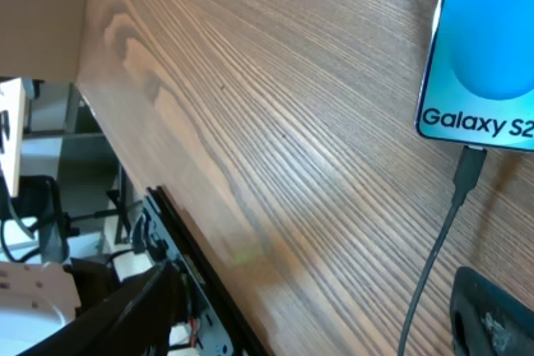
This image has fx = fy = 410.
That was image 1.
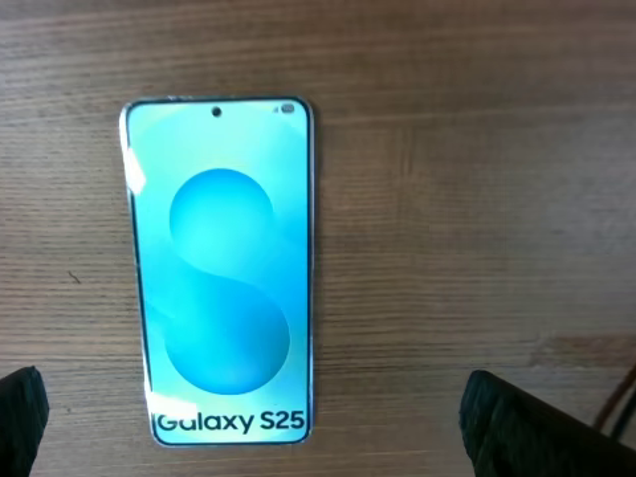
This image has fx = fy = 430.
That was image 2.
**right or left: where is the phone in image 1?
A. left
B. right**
B.

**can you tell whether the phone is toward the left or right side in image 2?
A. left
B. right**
A.

